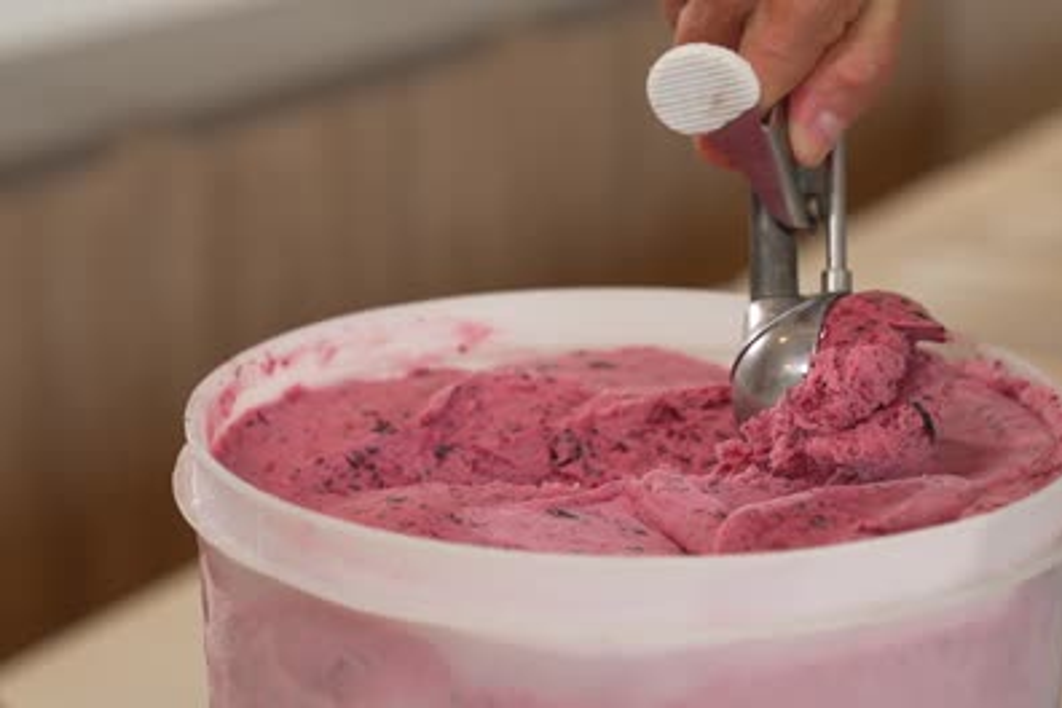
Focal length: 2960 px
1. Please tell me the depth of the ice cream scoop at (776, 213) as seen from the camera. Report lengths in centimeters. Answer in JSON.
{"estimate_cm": 86.5}
